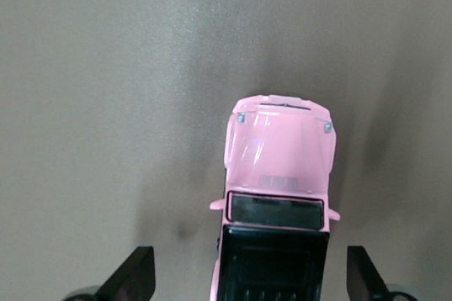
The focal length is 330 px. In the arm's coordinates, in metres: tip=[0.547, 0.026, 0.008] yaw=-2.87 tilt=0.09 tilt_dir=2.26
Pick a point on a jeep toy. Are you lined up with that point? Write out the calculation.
Jeep toy: at (277, 213)
Spot straight below the gripper: (251, 252)
Error right in the image ≈ 0.012 m
Error up in the image ≈ 0.032 m
Image right, in the arm's axes = (cos(yaw), sin(yaw)) = (cos(-2.87), sin(-2.87)) = (-0.963, -0.268)
Image up, in the arm's axes = (-sin(yaw), cos(yaw)) = (0.268, -0.963)
Move = error right × image right + error up × image up = 0.012 × (-0.963, -0.268) + 0.032 × (0.268, -0.963) = (-0.003, -0.034) m
Goal = tip + move = (0.547, 0.026) + (-0.003, -0.034) = (0.544, -0.008) m
Length of the move = √((-0.003)² + (-0.034)²) = 0.034 m
Lined up (within 0.02 m)? 0.034 ≥ 0.02, so no
